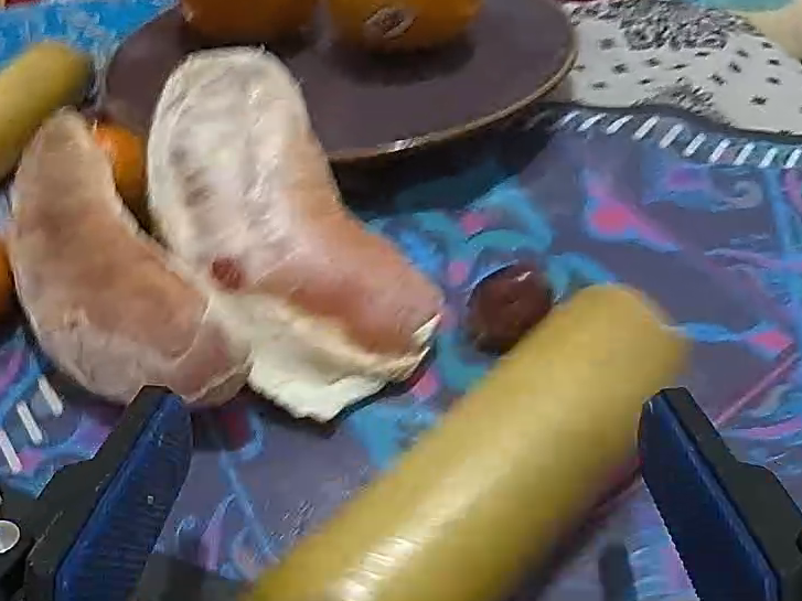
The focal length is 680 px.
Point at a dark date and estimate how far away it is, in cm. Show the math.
Position in the image: (509, 307)
Edge pixels: (469, 338), (542, 271)
Size in pixels = √((542 − 469)² + (338 − 271)²) = 99 px
Real size ≈ 2.6 cm
Distance from the camera = focal length × real size ÷ size in pixels = 680 × 2.6 ÷ 99 = 17.9 cm
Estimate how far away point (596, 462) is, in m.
0.12
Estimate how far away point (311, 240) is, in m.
0.17
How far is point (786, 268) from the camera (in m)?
0.19
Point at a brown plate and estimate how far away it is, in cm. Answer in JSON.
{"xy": [487, 70], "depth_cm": 26.6}
